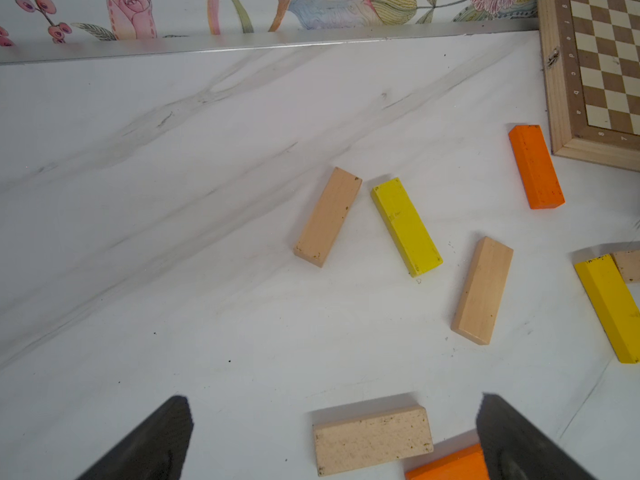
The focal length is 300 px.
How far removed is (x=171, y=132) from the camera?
31.5 cm

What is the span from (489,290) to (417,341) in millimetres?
76

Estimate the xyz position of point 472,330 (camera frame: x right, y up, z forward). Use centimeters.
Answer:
(13.0, -7.2, 25.0)

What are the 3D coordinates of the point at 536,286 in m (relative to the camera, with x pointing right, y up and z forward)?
(0.208, -0.041, 0.280)

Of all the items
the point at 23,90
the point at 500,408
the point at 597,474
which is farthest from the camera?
the point at 23,90

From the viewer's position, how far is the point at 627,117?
1.015ft

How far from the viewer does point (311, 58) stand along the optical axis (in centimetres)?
35.4

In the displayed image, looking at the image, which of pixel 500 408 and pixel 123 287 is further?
pixel 123 287

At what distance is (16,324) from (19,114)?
194mm

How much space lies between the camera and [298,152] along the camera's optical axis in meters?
0.314

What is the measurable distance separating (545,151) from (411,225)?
174mm

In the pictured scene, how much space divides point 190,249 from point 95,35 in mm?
282

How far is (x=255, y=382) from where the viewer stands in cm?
24.6

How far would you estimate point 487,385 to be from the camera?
25.1 cm

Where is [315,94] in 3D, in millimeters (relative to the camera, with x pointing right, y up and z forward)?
(-3, 151, 338)

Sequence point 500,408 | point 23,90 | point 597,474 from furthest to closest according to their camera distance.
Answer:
point 23,90 → point 597,474 → point 500,408

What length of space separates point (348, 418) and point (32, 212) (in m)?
0.320

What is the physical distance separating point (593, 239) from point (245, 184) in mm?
356

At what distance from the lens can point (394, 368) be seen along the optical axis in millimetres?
253

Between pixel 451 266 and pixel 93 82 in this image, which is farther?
pixel 93 82

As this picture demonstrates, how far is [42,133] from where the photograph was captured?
1.011 feet

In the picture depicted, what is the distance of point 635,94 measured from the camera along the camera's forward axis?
320mm
